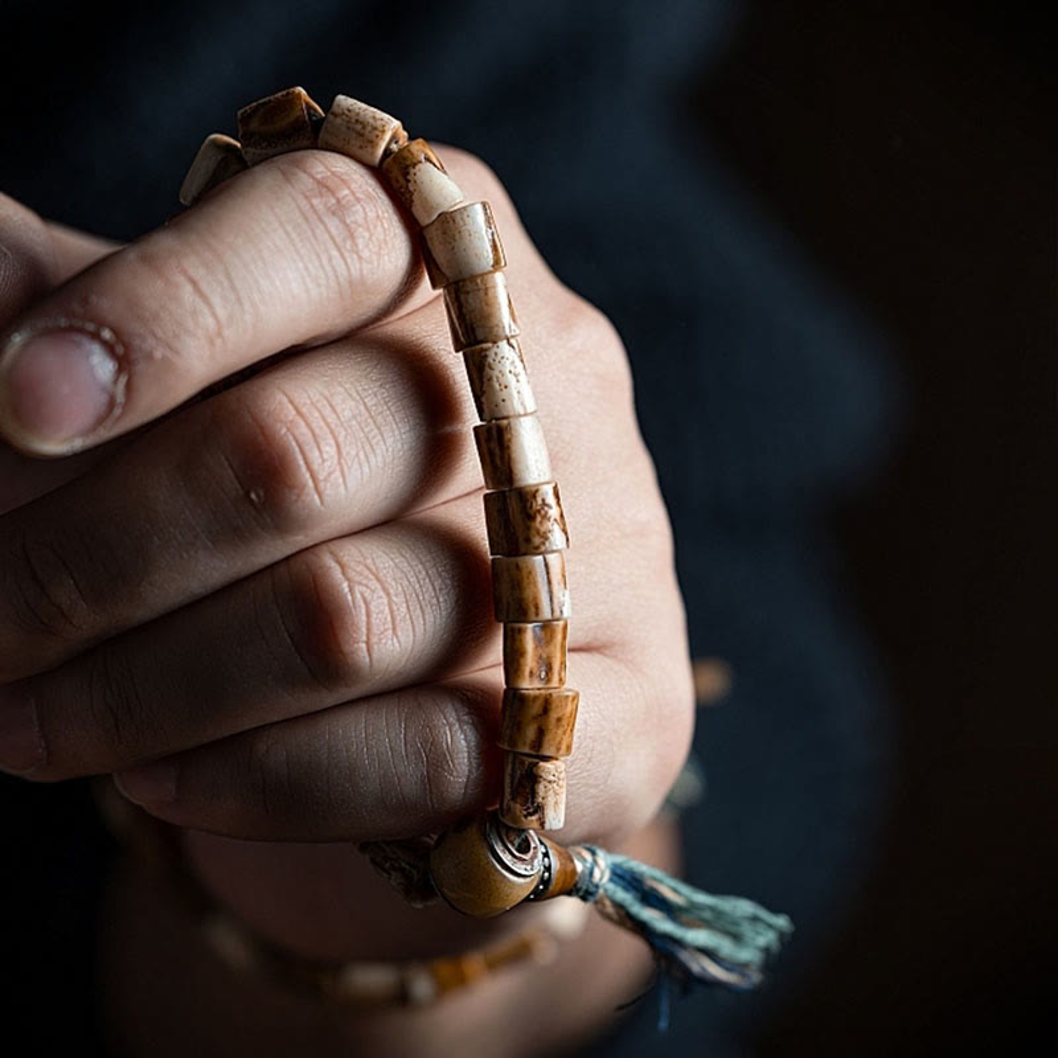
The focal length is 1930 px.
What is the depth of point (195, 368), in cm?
22.7
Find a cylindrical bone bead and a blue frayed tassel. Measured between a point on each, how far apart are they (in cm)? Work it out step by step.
Cylindrical bone bead: pixel (360, 131), depth ≈ 24.6 cm
Blue frayed tassel: pixel (681, 919), depth ≈ 27.9 cm
Gap across the image ≈ 11.6 cm
Depth gap = 27.9 − 24.6 = 3.3 cm
Distance = √(gap across the image² + depth gap²) = √(11.6² + 3.3²) = 12.1 cm
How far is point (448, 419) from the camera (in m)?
0.25
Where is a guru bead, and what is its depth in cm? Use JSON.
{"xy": [486, 866], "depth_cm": 24.6}
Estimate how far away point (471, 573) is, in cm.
25.6
